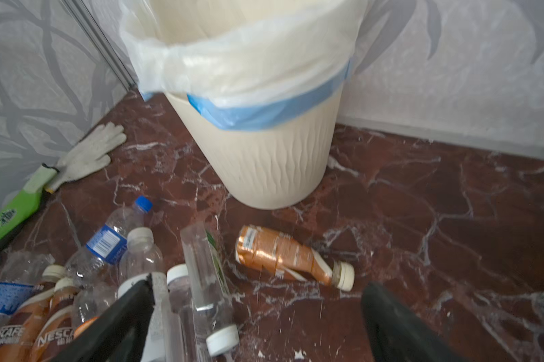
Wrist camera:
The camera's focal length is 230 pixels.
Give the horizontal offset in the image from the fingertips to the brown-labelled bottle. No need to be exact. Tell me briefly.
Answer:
Around 42 millimetres right.
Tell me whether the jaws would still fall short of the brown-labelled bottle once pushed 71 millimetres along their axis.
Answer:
Yes
